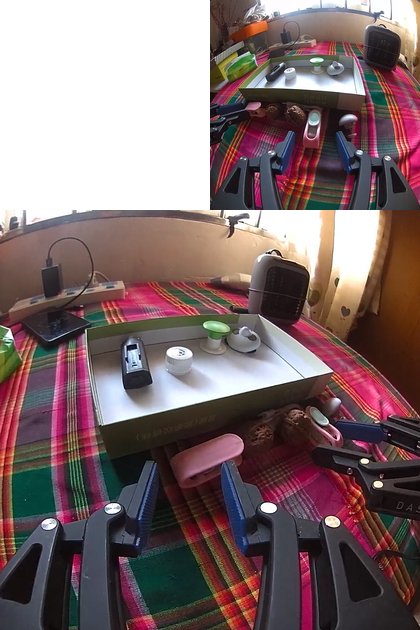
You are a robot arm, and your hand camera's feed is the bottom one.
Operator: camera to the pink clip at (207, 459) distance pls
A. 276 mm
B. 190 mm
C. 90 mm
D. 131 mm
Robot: D
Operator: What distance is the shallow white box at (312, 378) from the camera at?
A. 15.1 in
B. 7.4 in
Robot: B
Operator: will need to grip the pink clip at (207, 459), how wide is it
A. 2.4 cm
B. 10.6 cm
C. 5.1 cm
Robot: A
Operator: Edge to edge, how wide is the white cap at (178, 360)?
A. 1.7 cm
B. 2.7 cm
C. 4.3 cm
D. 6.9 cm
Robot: B
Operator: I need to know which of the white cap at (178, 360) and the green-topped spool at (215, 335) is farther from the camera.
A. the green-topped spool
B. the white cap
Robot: A
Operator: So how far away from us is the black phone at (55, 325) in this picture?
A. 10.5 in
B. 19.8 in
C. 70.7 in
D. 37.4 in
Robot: A
